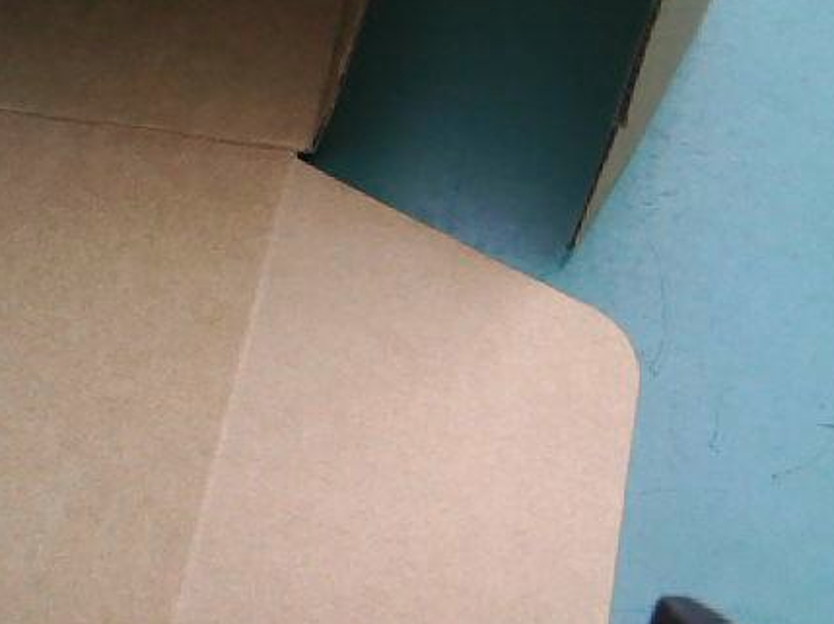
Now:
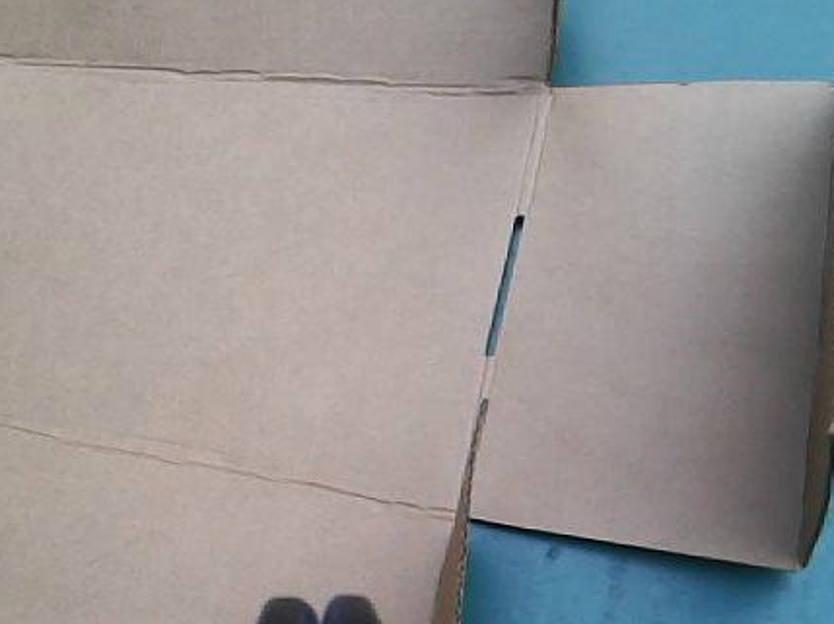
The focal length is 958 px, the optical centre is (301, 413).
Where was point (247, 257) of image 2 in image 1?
out of view
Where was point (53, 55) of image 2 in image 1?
out of view
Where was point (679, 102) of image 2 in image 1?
out of view
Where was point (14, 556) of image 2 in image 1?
out of view
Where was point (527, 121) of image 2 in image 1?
out of view
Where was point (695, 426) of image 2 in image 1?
out of view
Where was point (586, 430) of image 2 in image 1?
out of view
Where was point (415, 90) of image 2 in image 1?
out of view
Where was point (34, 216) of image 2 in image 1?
out of view
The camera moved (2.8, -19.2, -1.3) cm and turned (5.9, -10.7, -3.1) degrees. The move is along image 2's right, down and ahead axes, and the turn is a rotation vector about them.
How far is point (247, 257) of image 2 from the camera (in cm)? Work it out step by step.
Match in image 1: out of view, so can't triangulate
Depth ≈ 38.6 cm
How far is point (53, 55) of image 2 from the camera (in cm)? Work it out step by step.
Match in image 1: out of view, so can't triangulate
Depth ≈ 45.5 cm
